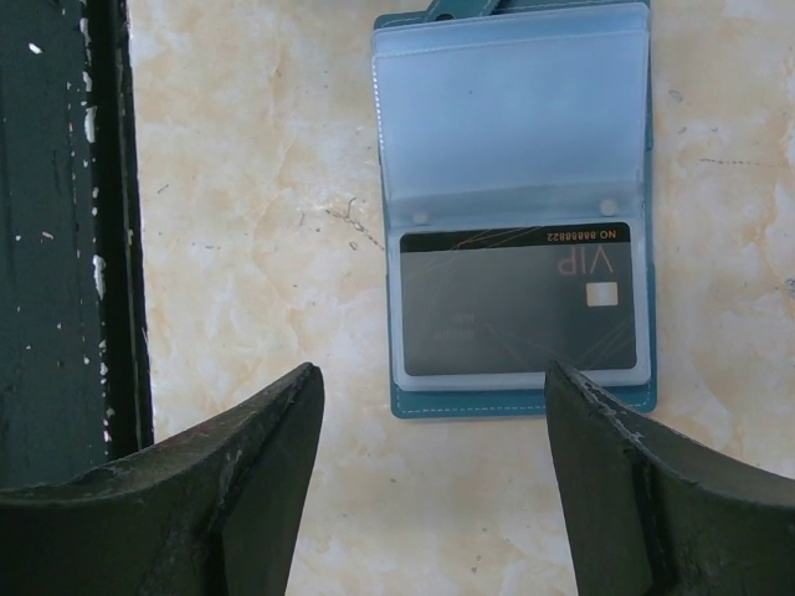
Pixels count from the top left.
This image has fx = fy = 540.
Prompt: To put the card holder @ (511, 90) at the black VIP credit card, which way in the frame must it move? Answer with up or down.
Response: down

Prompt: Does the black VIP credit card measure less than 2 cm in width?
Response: no

